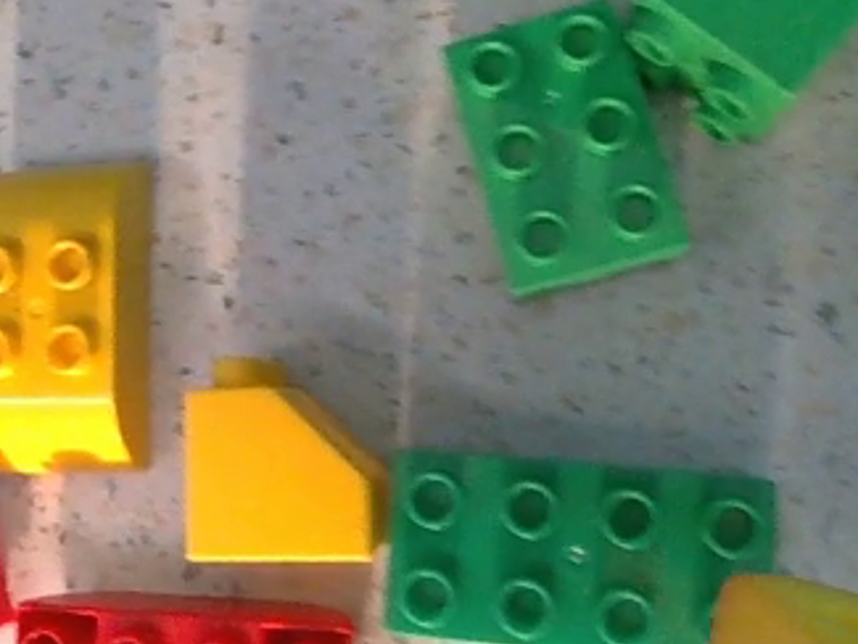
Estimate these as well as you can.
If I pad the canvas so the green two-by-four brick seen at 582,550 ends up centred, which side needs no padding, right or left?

Left

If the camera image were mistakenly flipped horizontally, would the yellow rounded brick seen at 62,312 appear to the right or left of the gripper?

Right

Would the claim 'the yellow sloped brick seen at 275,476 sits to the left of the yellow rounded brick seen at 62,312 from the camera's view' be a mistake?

Yes

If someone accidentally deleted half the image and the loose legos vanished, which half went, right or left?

Right

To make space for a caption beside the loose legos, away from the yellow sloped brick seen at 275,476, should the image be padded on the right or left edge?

Right

